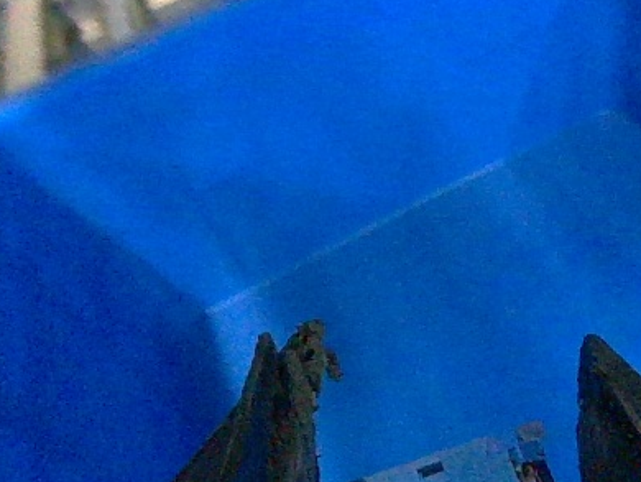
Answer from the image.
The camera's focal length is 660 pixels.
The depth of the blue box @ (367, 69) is 332 mm.
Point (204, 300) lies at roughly 401 mm from the camera.
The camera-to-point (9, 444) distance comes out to 218 mm.
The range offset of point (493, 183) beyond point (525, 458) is 306 mm.
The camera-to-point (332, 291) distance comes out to 386 mm.
